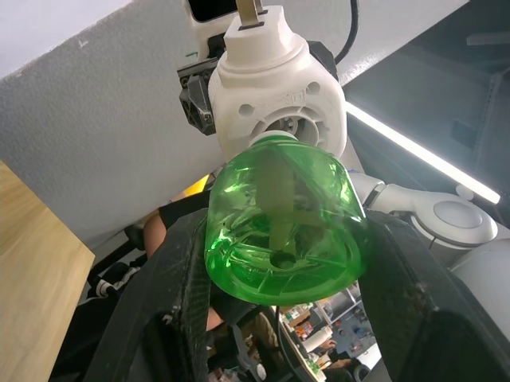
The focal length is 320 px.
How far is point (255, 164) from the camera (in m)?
0.089
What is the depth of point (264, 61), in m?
0.108
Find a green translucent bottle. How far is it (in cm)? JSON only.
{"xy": [288, 235], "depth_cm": 7.7}
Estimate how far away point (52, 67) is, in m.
0.547
